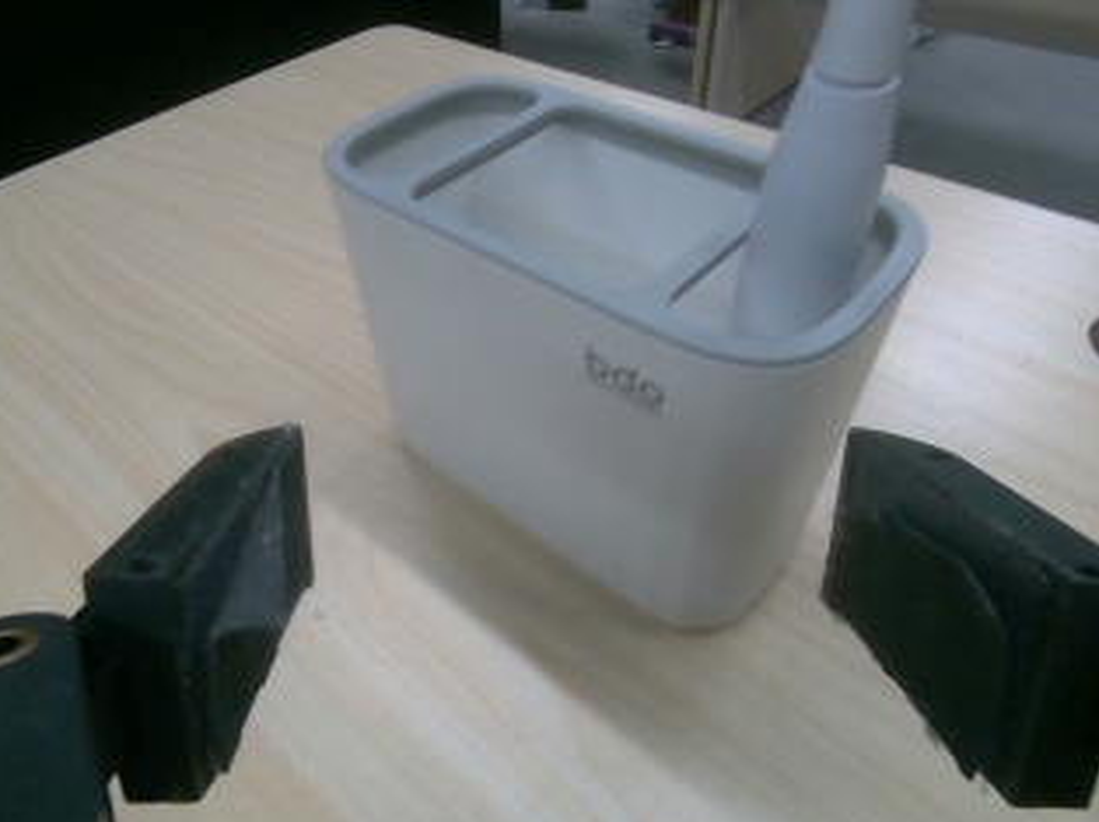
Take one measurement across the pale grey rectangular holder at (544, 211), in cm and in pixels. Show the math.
True size ≈ 12.6 cm
Opposite edges: (494, 506), (659, 120)
Size in pixels = √((659 − 494)² + (506 − 120)²) = 420 px
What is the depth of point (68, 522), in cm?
26.9
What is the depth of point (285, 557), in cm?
9.1
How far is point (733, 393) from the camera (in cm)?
14.9
